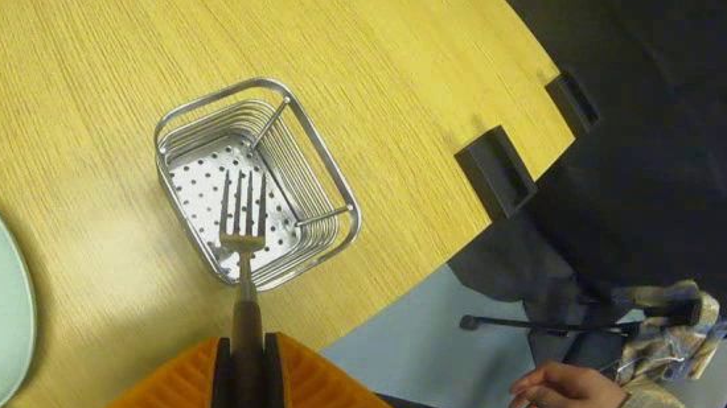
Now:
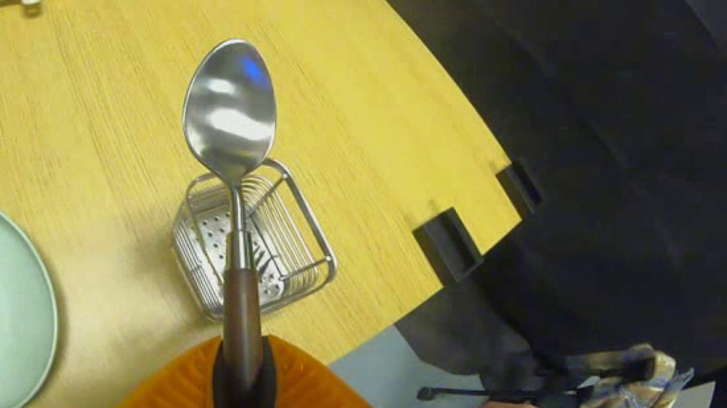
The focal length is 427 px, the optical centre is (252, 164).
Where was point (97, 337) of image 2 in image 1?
[86, 307]
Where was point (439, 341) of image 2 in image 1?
[483, 262]
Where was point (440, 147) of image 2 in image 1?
[481, 55]
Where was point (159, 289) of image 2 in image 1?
[152, 243]
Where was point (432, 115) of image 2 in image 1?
[467, 20]
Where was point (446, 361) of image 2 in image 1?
[489, 285]
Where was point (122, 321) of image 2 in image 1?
[113, 285]
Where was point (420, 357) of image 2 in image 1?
[463, 282]
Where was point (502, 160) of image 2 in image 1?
[551, 70]
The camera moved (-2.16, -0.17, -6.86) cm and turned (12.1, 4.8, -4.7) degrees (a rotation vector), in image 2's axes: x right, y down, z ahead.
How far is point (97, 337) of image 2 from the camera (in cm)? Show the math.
Same point in image 1: (86, 307)
Lens distortion: too large to triangulate
Depth ≈ 28.0 cm
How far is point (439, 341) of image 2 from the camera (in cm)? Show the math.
Same point in image 1: (483, 262)
Lens distortion: too large to triangulate
Depth ≈ 104.7 cm
